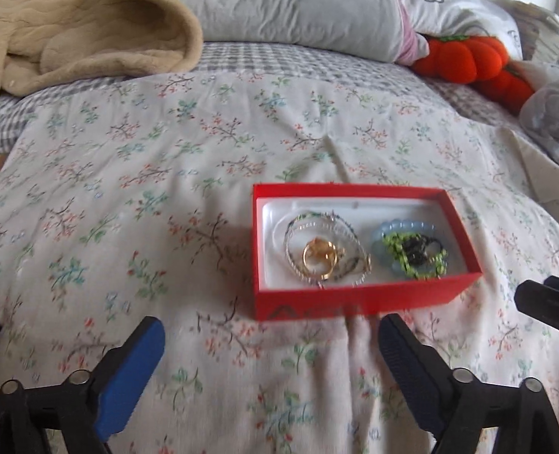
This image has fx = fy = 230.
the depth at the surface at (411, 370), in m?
0.077 metres.

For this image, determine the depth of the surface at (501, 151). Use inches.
16.4 inches.

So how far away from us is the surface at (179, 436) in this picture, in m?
0.139 metres.

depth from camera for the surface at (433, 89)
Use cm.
63.5 centimetres.

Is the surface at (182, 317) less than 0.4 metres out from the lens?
Yes.

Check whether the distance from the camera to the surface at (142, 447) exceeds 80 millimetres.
Yes.

